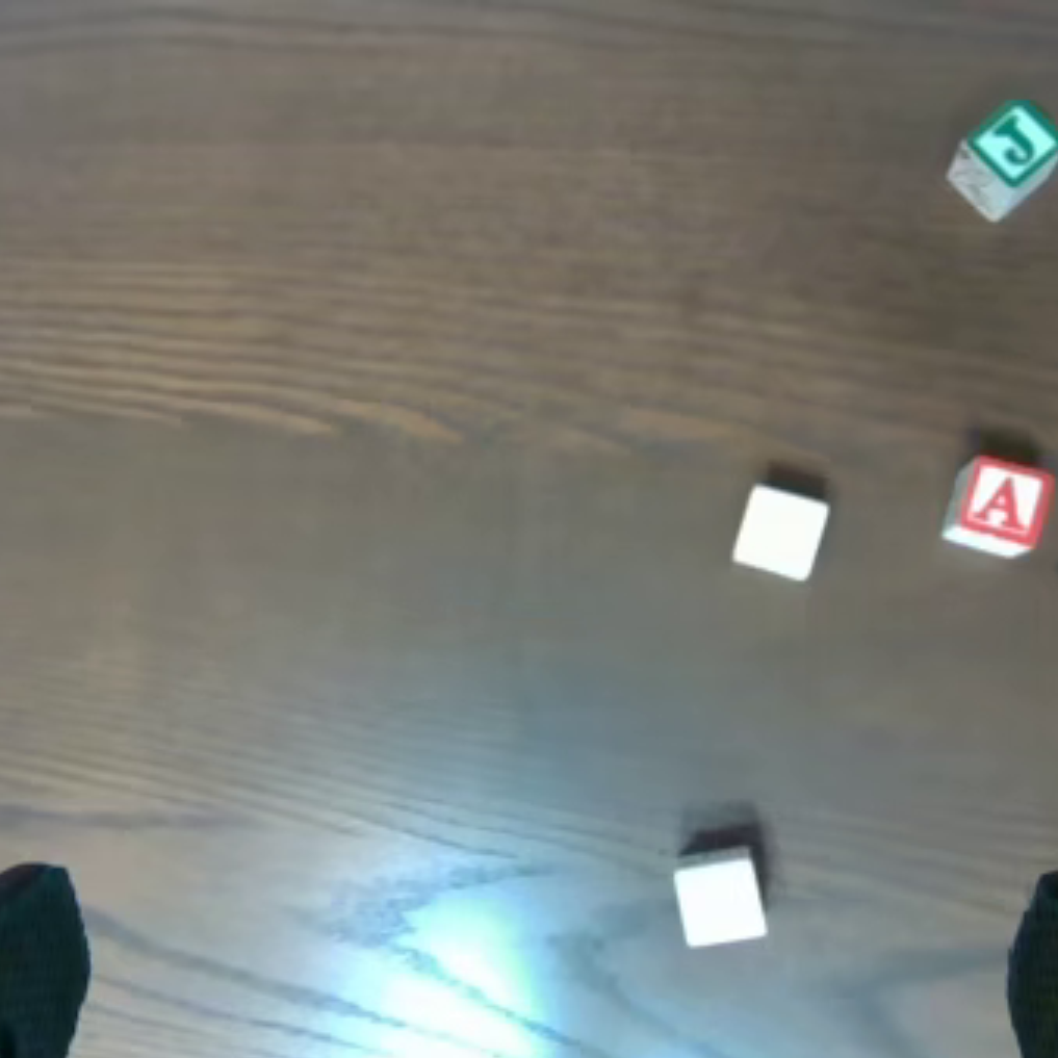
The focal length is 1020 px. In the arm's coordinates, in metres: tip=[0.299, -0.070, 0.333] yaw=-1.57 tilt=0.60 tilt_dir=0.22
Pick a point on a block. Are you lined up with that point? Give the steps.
Block: pixel (1012, 151)
Where the gripper would land if lowered straight down: (652, 744)
Gap right in the image ~ 0.145 m
Gap up in the image ~ 0.238 m
Image right, in the arm's axes = (cos(yaw), sin(yaw)) = (cos(-1.57), sin(-1.57)) = (0.001, -1.000)
Image up, in the arm's axes = (-sin(yaw), cos(yaw)) = (1.000, 0.001)
Move = gap right * image right + gap up * image up = 0.145 * (0.001, -1.000) + 0.238 * (1.000, 0.001) = (0.238, -0.145) m
Goal = tip + move = (0.299, -0.070) + (0.238, -0.145) = (0.537, -0.215) m
Length of the move = sqrt(0.238**2 + (-0.145)**2) = 0.279 m
Lined up (within 0.02 m)? 0.279 >= 0.02, so no
